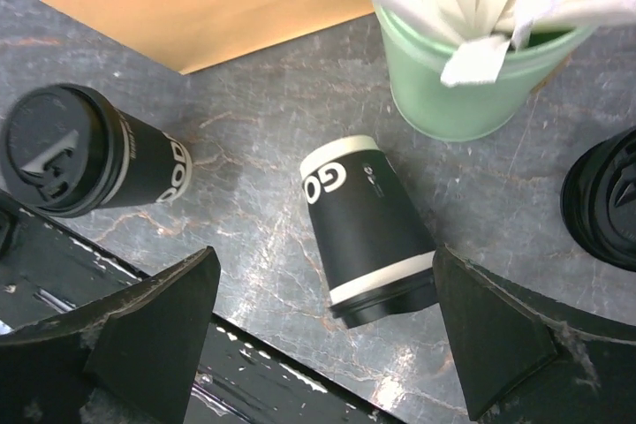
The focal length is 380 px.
The black lid @ (634, 187) is how far from the camera? Round it. Tell me briefly.
Answer:
It's 23 cm away.
In which direction and by how much should the end effector translate sideways to align with the cup @ (374, 238)? Round it. Tell me briefly.
Answer:
I'd say 3 cm right.
Can you confirm the jaws are lined up with the brown paper bag @ (192, 34) to within 5 cm? (yes/no)
Answer:
No.
Which way, and how far, should the hand shift sideways to be centered on the black lid @ (634, 187)? Round it. Tell me briefly.
Answer:
Roughly 19 cm right.
